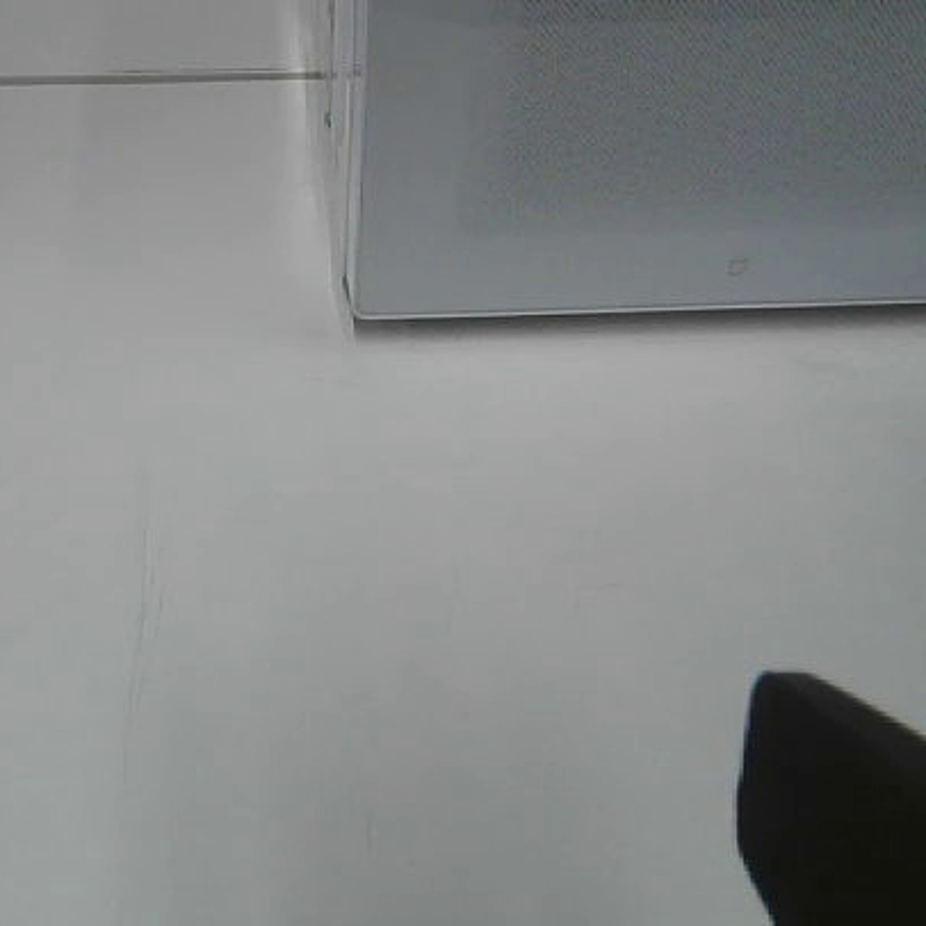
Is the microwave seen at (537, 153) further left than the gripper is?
No

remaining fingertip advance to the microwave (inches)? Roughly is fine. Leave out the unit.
16

